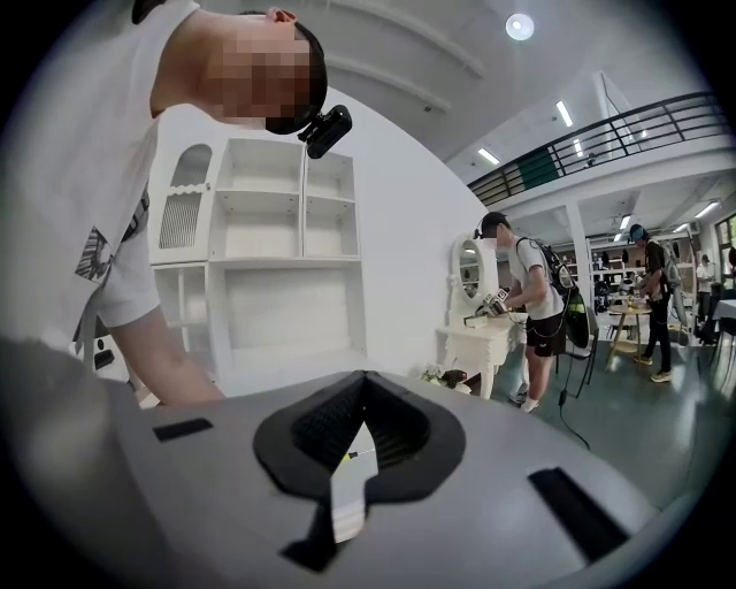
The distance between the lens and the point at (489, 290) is 1.66 m.
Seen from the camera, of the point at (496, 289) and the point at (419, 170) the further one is the point at (496, 289).
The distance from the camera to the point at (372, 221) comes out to 1.13 m.
